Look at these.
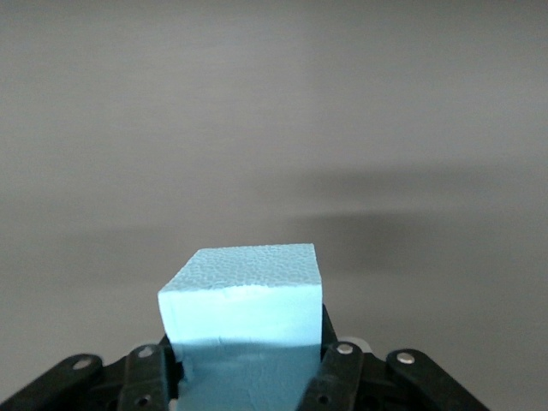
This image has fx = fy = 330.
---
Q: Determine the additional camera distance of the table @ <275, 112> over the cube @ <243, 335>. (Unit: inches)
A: About 8.9 inches
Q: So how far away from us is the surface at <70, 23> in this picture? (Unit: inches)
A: About 13.1 inches
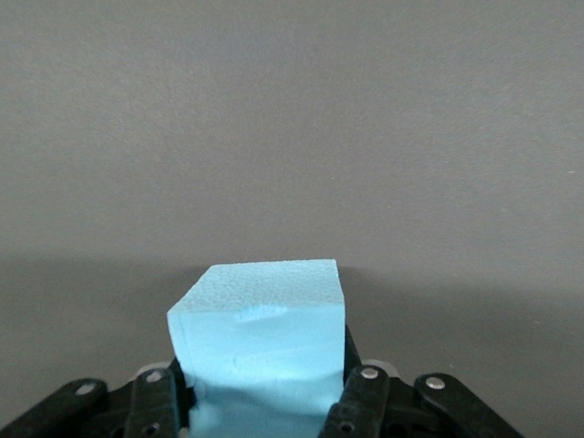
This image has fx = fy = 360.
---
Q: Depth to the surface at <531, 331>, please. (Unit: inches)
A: About 7.6 inches
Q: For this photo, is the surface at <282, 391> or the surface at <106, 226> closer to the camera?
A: The surface at <282, 391>
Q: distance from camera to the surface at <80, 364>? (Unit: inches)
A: About 7.7 inches
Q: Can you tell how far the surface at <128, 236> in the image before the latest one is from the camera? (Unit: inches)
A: About 15.4 inches
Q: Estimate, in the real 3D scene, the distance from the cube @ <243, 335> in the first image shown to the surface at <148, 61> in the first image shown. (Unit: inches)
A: About 12.5 inches
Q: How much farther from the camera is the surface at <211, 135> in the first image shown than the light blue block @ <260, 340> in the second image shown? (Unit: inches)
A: 9.4 inches
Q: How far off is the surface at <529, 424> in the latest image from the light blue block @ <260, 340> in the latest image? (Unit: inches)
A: About 7.1 inches
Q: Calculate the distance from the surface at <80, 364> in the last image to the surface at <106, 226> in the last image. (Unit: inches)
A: About 3.0 inches
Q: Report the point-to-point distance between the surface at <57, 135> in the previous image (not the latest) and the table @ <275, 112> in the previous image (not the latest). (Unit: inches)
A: About 9.5 inches
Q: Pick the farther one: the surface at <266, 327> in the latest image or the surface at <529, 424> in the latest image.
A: The surface at <529, 424> in the latest image
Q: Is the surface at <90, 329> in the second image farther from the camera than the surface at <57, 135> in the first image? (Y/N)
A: N
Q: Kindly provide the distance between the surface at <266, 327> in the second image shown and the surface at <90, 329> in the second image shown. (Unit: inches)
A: About 5.2 inches
